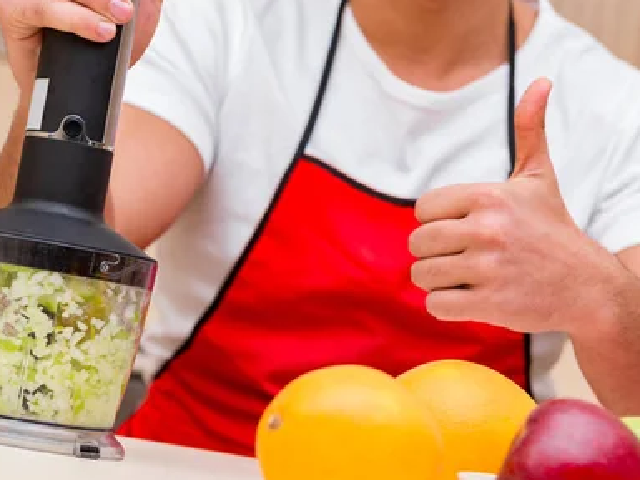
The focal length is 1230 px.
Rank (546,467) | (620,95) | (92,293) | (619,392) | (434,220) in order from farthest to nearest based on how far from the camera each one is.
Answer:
1. (620,95)
2. (619,392)
3. (434,220)
4. (92,293)
5. (546,467)

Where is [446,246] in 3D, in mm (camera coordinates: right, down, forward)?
(85, 5, 835)

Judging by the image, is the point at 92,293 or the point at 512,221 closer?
the point at 92,293

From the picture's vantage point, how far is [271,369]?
3.92ft

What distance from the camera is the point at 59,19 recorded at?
0.63 metres

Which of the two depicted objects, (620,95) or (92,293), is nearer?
(92,293)

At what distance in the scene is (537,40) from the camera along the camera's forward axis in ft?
4.52

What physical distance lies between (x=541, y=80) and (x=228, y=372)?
0.55 m

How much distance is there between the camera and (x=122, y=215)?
3.83ft

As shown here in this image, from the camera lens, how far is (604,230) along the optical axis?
1.31 meters

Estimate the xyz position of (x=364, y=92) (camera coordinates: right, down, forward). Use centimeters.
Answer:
(5, -16, 130)

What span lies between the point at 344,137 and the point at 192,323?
25 centimetres

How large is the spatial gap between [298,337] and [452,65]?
36 cm

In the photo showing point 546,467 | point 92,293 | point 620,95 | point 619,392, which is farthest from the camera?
point 620,95

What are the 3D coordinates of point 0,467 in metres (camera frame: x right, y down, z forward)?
(-0.13, 0.09, 0.51)

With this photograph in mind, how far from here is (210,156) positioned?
1.24m

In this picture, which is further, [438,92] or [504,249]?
[438,92]

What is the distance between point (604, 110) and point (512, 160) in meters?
0.12

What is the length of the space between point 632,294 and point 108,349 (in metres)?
0.55

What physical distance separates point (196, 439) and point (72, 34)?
2.18 feet

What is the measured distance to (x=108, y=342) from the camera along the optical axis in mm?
613

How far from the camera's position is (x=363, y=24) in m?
1.36

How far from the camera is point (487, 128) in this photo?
1300 mm
